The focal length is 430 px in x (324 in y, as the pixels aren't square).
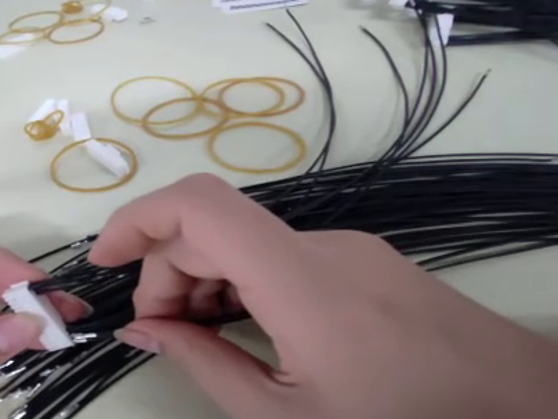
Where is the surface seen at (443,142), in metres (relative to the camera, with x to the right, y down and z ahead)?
(0.063, -0.036, 0.225)

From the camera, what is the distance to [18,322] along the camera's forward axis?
0.353 ft

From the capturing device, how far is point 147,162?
0.669 feet

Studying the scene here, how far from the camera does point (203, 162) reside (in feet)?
0.68

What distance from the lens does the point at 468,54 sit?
272 millimetres

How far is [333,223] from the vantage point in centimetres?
17.5

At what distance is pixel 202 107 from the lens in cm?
23.6

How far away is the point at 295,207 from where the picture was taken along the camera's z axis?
17.9 cm

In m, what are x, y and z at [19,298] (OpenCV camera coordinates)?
(-0.072, 0.034, 0.108)

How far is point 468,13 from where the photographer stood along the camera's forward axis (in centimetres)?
28.9

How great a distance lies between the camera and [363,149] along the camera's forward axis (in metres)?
0.22
